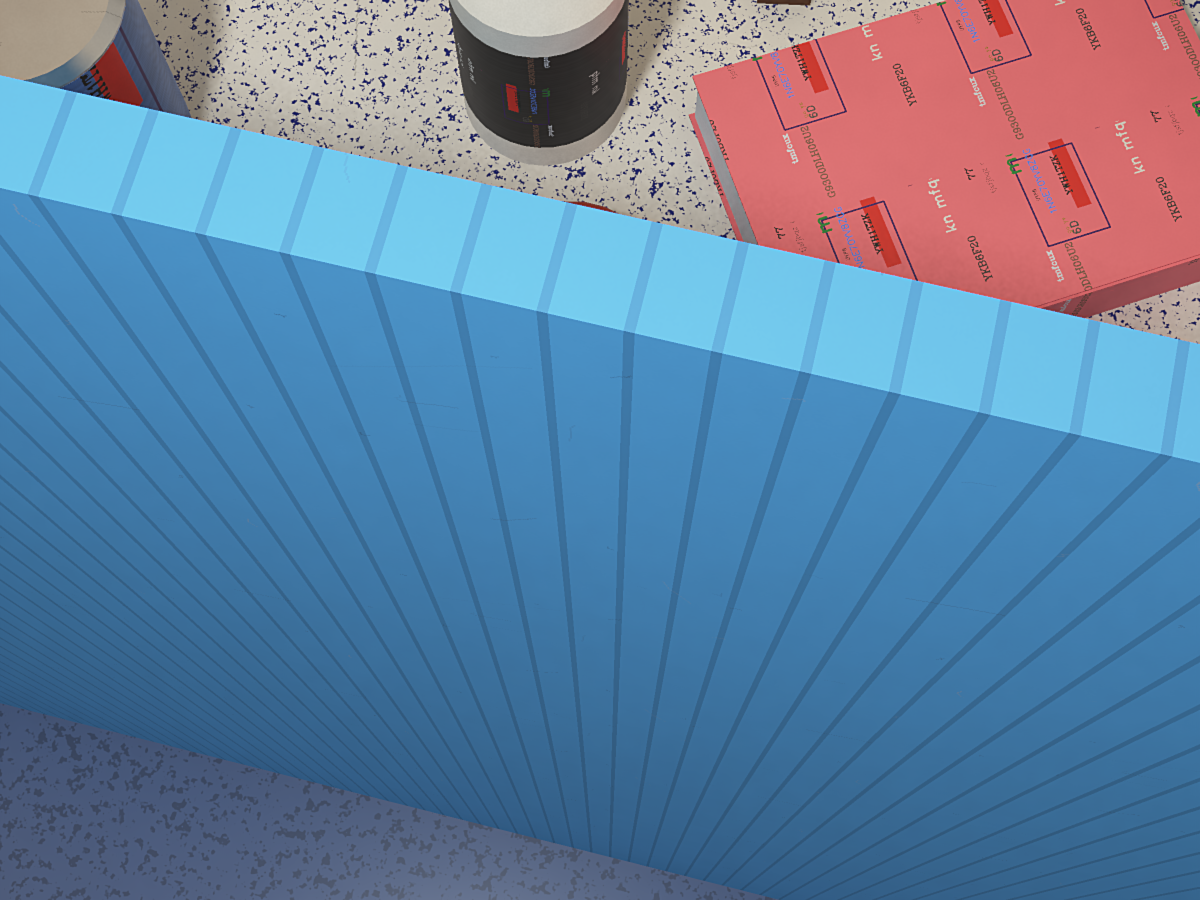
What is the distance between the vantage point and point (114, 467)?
0.472 m

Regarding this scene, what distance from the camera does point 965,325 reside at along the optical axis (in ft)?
0.931

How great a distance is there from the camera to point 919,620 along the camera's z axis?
41.5 cm

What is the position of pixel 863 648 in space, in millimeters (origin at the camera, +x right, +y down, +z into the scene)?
(69, 52, 457)

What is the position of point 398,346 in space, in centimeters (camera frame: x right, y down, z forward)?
(-3.7, -1.9, 31.9)

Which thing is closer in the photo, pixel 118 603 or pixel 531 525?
pixel 531 525

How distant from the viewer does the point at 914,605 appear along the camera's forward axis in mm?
403

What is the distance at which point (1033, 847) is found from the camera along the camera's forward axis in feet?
2.386

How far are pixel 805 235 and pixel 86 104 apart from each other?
0.377m

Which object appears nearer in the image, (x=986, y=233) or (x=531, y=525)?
(x=531, y=525)

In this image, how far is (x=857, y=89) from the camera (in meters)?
0.654

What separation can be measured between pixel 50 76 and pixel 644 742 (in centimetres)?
34.5

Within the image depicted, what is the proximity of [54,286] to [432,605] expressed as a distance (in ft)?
0.763

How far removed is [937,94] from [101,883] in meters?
0.961

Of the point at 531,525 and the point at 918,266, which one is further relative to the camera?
the point at 918,266

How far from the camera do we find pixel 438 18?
698 mm

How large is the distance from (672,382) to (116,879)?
3.758 ft

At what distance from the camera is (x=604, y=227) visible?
28.9 centimetres

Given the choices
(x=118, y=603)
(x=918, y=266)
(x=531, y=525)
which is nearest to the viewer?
(x=531, y=525)

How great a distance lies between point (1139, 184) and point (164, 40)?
1.252 ft

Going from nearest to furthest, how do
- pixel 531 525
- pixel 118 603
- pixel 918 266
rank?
pixel 531 525 < pixel 918 266 < pixel 118 603

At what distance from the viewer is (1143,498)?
298mm

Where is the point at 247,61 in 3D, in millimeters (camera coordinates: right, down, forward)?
(-140, -154, 693)
